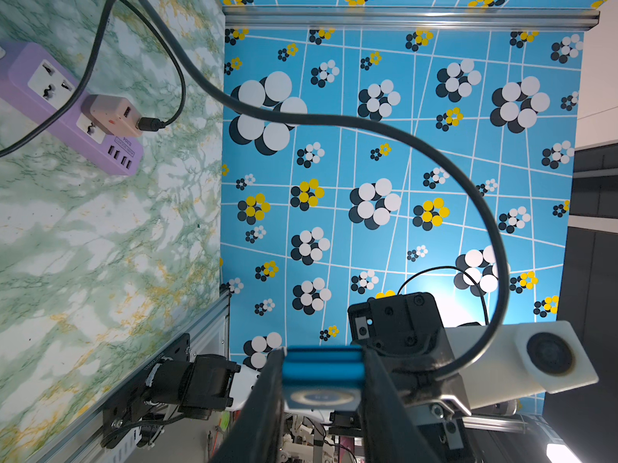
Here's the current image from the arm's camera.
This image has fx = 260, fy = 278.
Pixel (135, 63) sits 39.3 cm from the camera.
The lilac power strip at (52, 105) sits 26.3 cm from the camera.
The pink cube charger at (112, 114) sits 28.8 cm from the camera.
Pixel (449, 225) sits 72.8 cm from the camera.
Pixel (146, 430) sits 48.9 cm from the camera.
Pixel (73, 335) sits 34.2 cm from the camera.
